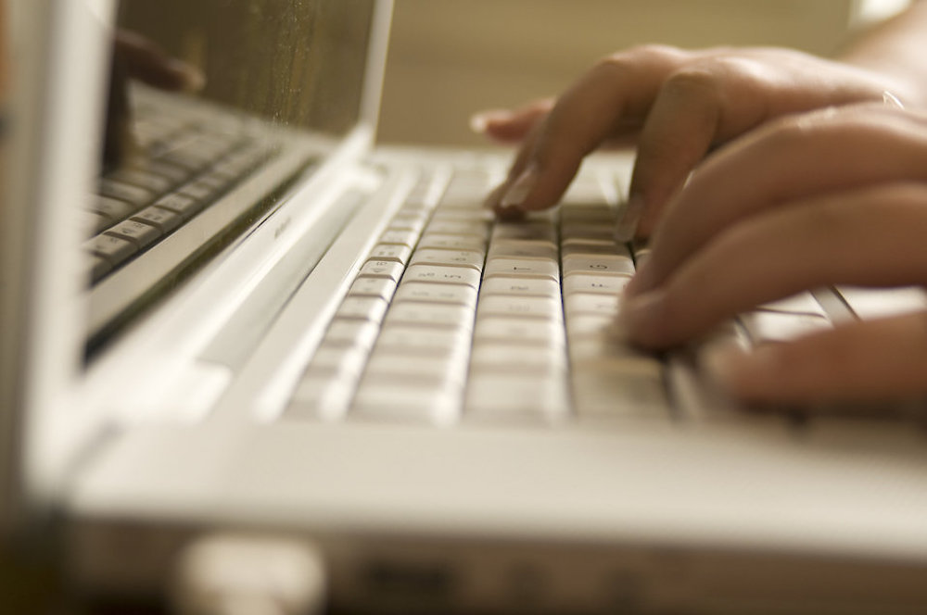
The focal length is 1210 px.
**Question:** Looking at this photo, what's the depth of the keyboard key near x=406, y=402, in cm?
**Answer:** Roughly 19 centimeters from the viewpoint.

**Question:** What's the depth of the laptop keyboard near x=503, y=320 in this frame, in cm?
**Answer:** Estimated at 22 centimeters.

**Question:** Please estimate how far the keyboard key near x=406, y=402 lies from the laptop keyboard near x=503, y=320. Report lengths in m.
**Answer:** They're about 0.04 meters apart.

